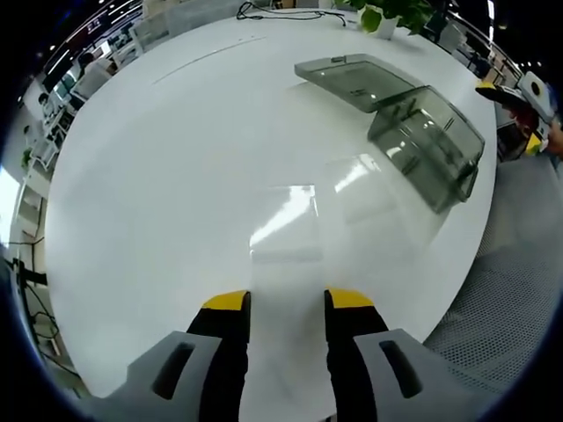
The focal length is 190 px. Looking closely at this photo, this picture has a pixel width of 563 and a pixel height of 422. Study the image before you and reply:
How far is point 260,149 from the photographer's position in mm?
166

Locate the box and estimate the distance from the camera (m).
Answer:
[427, 141], 0.174 m

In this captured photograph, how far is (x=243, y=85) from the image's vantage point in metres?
0.21

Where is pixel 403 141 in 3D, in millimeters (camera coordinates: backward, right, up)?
(-170, 134, 78)

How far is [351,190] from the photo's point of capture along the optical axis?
0.15 metres

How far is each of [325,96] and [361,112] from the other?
5.0cm

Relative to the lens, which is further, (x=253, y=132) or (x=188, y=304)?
(x=253, y=132)

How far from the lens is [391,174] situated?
0.15 metres

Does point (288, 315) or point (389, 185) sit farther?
point (389, 185)

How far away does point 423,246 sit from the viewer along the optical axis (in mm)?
131

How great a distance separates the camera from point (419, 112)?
19.4 centimetres

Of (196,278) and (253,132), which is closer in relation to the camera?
(196,278)

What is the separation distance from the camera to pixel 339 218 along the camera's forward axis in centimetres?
14.1

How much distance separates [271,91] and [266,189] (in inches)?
5.57

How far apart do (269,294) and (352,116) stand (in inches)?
7.79

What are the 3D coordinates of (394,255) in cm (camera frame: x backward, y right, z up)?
(-13.0, 8.9, -3.7)

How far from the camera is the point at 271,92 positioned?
19.9 centimetres

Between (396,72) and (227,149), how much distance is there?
0.28 meters

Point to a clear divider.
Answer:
(286, 220)
